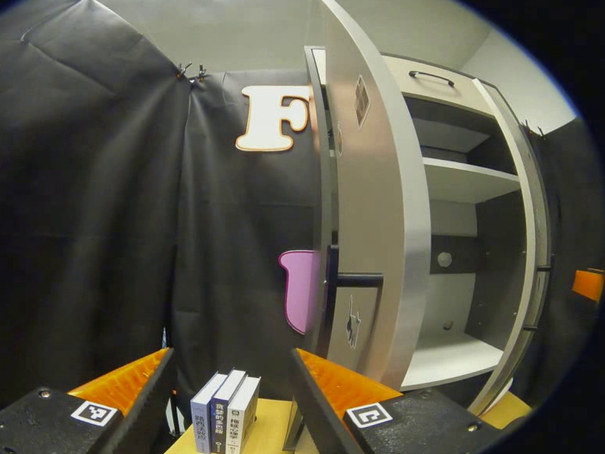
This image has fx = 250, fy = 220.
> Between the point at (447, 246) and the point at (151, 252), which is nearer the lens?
It's the point at (151, 252).
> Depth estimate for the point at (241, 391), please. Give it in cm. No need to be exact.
Roughly 42 cm.
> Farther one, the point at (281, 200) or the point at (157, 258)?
That's the point at (281, 200).
